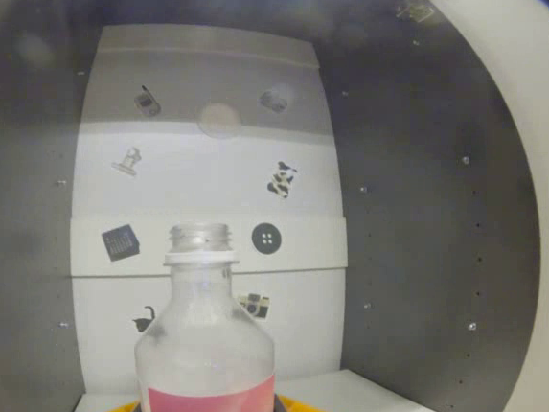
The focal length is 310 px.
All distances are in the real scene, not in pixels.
Operator: Distance from point <343, 355> to point <263, 82>? Reply in plain English.
Robot: Point <343, 355> lies at a distance from point <263, 82> of about 48.8 cm.
Operator: Need depth of point <200, 277> from the camera. Reply in plain English.
Robot: The range from the camera to point <200, 277> is 11.0 cm.
Operator: How far is point <146, 109> located from point <229, 122>? Reply in plain English.
Robot: From point <146, 109> to point <229, 122> it is 11.8 cm.
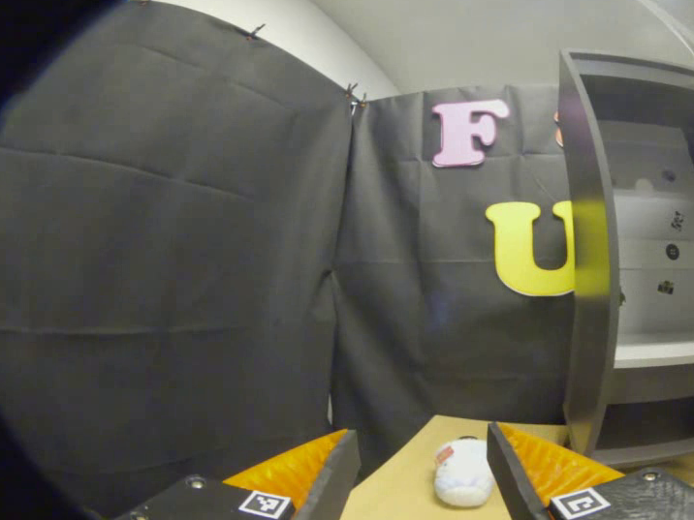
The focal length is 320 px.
Operator: Distance from point <472, 453> to point <436, 128>? Reply in plain English.
Robot: Point <472, 453> lies at a distance from point <436, 128> of about 118.6 cm.
Operator: Need depth of point <442, 296> from the camera. Reply in plain English.
Robot: The range from the camera to point <442, 296> is 90.7 cm.
Operator: How far is point <225, 394> located from point <329, 226>? Reply in plain English.
Robot: From point <225, 394> to point <329, 226> it is 72.5 cm.
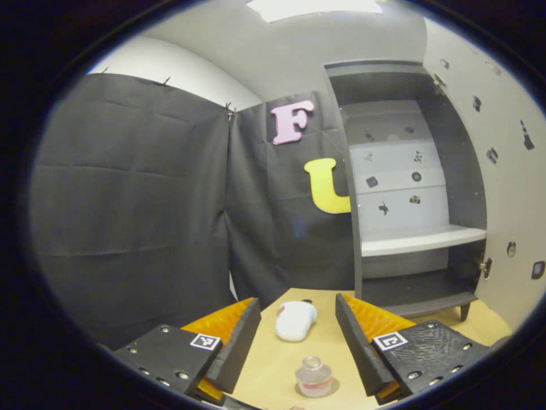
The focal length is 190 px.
Operator: Distance from point <189, 213> to point <299, 228>? Reply in plain English.
Robot: Point <189, 213> lies at a distance from point <299, 228> of about 59.9 cm.
Operator: Need depth of point <202, 227> from the camera. Reply in plain English.
Robot: The range from the camera to point <202, 227> is 97.5 cm.
Operator: How far is point <346, 97> located from point <153, 134>? Reply in plain English.
Robot: From point <346, 97> to point <153, 134> it is 96.1 cm.
